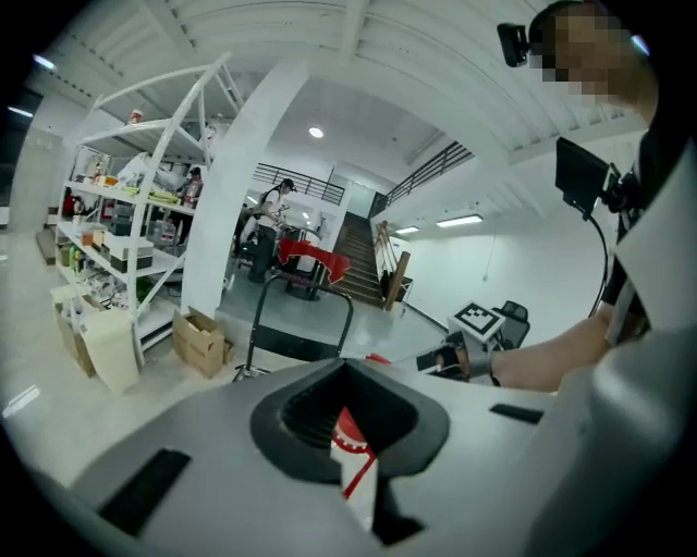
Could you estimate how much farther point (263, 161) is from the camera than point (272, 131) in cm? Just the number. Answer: 471
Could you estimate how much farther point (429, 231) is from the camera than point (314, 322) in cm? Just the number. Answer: 278
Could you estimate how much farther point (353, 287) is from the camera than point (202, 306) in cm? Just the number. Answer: 246
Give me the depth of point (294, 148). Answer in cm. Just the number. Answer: 588
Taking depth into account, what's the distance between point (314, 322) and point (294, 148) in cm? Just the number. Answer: 761
